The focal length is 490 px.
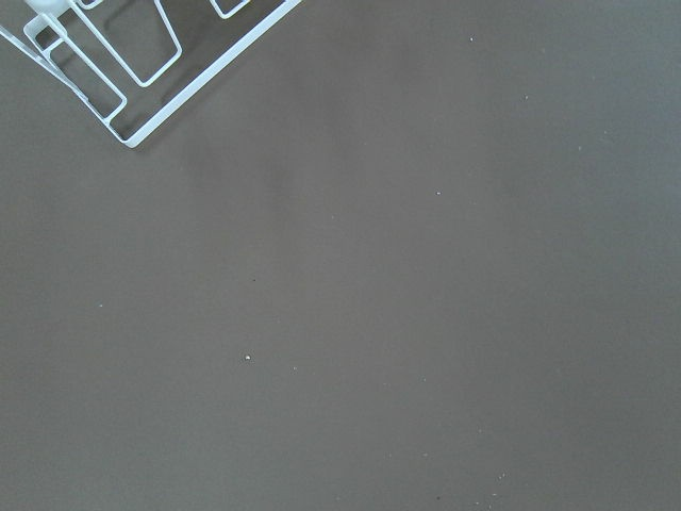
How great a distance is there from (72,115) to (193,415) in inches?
10.35

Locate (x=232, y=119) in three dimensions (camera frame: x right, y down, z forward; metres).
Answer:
(-0.089, -0.114, 0.405)

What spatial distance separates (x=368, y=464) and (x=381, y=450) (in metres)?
0.015

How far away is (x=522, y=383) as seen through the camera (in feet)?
1.279

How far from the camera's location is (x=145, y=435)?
1.269 ft

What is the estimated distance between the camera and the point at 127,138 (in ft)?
1.324

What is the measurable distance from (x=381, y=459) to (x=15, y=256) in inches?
13.13

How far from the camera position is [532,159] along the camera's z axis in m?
0.403

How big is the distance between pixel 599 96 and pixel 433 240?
0.183m

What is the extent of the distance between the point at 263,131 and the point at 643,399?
0.371m

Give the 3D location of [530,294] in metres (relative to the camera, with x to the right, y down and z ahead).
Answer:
(0.151, 0.029, 0.395)

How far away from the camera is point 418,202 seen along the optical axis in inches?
15.76

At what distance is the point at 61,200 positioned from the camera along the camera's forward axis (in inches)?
15.76

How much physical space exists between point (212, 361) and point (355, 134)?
0.707ft

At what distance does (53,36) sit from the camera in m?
0.408

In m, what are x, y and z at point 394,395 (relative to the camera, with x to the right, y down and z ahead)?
(0.042, 0.108, 0.389)

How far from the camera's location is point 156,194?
40.1 cm

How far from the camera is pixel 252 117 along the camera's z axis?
40.6cm
